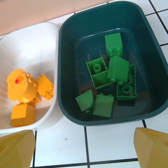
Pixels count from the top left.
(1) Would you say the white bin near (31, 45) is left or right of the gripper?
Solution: Left!
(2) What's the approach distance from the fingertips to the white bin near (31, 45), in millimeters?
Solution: The white bin near (31, 45): 307 millimeters.
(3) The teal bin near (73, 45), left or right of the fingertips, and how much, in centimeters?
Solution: My estimate is 2 centimeters left.
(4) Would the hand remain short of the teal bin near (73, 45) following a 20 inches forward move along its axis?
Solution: no
